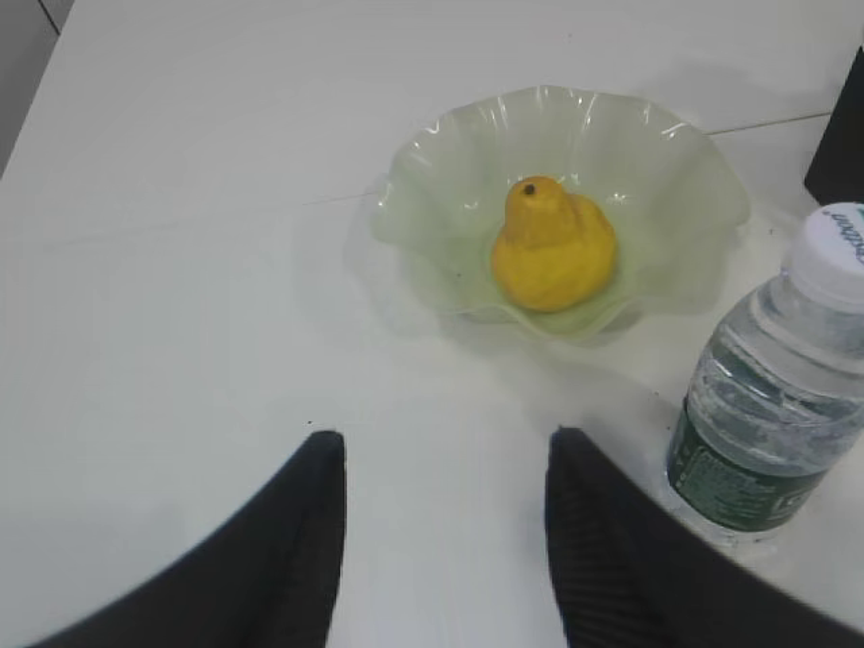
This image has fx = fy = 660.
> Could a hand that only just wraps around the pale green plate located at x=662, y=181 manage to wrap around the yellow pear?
yes
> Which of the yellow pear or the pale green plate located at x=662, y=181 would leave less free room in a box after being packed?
the pale green plate
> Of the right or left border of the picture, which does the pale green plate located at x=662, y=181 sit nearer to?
right
